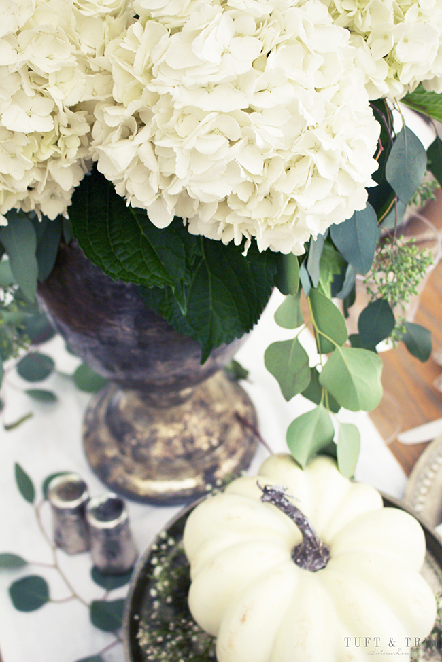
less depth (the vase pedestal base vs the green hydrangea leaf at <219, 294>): the green hydrangea leaf
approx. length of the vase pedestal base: 135 mm
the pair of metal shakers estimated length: 81 mm
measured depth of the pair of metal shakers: 530 mm
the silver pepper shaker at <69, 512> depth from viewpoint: 545 mm
